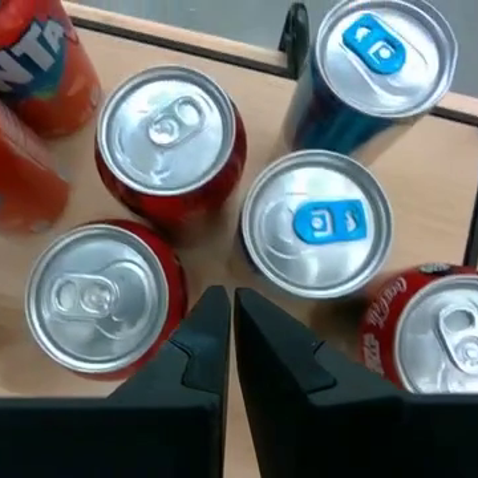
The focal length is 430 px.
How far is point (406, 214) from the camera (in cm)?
28.2
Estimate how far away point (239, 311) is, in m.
0.093
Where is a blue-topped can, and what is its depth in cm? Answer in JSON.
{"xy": [379, 68], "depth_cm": 15.5}
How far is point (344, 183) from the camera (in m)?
0.154
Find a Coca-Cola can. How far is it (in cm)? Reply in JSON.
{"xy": [453, 331], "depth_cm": 15.2}
